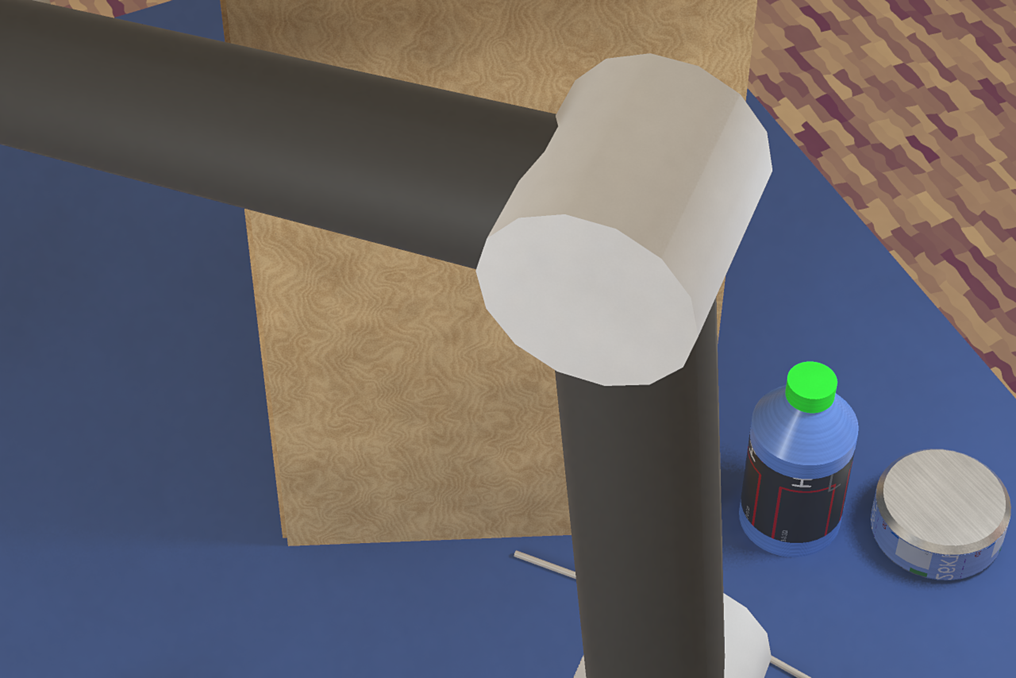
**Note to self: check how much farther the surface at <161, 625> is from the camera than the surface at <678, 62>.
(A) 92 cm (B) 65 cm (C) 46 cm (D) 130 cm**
C

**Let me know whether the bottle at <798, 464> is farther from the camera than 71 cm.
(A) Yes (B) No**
A

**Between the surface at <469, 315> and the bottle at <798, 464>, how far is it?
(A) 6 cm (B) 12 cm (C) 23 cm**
C

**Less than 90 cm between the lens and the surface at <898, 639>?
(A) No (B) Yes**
A

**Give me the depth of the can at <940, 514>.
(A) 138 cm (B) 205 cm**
A

